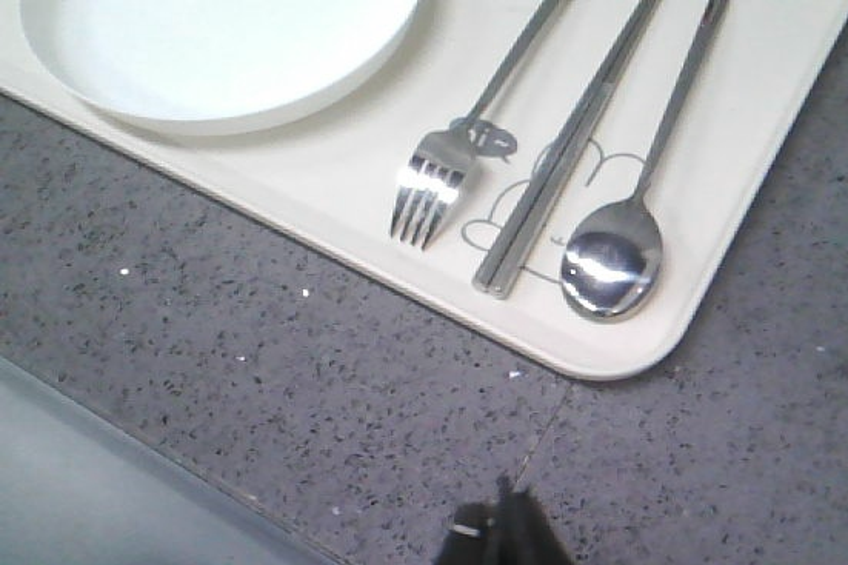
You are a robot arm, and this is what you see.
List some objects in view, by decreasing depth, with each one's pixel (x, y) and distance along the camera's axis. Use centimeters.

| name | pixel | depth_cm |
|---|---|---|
| white plate | [191, 66] | 34.5 |
| metal fork | [434, 174] | 31.0 |
| metal chopstick | [497, 273] | 29.2 |
| metal spoon | [611, 260] | 28.8 |

